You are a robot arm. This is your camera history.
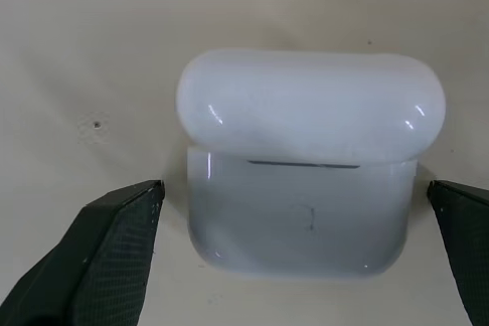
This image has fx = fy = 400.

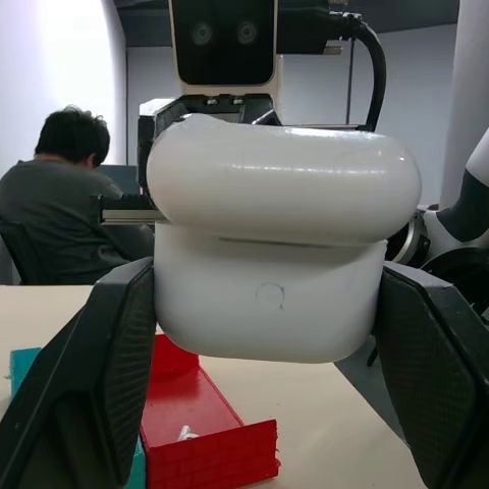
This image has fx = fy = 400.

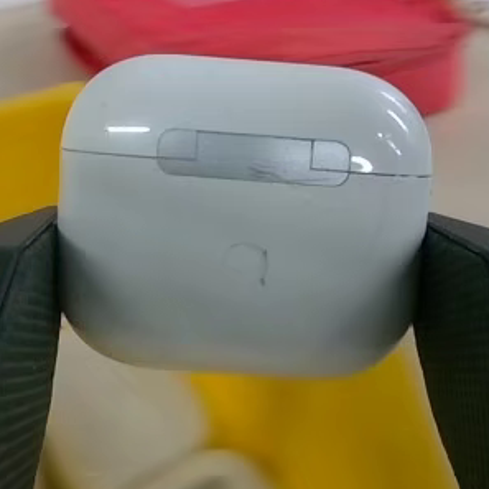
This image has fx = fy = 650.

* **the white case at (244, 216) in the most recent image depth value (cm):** 8.5
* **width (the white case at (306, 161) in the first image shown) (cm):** 5.0
